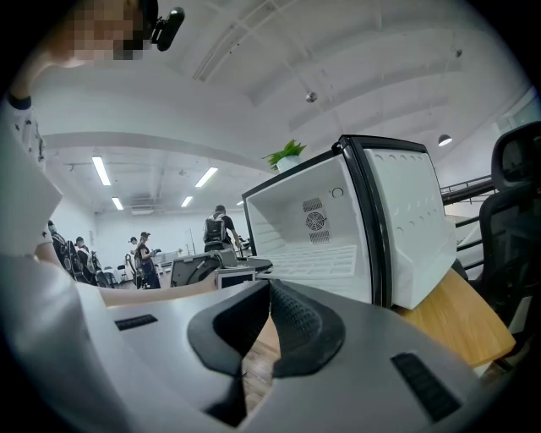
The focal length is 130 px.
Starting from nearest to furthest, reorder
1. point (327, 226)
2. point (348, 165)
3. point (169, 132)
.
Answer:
point (348, 165) → point (327, 226) → point (169, 132)

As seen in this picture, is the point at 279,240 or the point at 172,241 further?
the point at 172,241

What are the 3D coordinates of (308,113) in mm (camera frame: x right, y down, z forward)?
(937, -2473, 2534)

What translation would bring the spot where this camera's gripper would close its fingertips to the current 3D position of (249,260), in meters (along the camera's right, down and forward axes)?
(-0.035, 0.037, 0.143)

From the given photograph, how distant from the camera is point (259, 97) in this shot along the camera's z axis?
6.718ft

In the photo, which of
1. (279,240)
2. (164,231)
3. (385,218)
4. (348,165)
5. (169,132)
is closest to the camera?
(385,218)

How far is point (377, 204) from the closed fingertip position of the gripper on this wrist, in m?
0.257

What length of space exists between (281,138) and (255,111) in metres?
0.843

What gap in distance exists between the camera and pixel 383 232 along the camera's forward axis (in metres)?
0.206

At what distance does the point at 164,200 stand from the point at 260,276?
5.771 meters

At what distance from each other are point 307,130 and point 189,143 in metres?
3.030

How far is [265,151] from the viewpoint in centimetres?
215.2

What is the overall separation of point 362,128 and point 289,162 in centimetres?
410.2

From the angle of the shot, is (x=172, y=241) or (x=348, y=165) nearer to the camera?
(x=348, y=165)

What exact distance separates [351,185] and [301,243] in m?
0.374

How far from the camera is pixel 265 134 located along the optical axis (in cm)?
231.2

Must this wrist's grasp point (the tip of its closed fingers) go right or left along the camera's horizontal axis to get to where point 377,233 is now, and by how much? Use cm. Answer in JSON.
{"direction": "right", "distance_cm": 22.5}

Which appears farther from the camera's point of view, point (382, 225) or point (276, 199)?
point (276, 199)

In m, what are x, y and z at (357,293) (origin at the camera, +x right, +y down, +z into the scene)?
(0.270, 0.238, 0.311)

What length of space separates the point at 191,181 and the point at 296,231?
4255mm

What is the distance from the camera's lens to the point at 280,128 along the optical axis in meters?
2.790

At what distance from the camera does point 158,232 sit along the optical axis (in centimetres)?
393.3

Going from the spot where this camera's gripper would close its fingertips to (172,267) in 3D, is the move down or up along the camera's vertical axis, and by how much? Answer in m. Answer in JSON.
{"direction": "down", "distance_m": 0.030}

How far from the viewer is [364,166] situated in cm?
21.9

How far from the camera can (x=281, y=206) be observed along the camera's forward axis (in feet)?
2.124

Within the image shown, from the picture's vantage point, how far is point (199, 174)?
352.6 centimetres

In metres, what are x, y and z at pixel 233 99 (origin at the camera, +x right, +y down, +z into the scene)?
(-0.659, -2.101, 1.777)
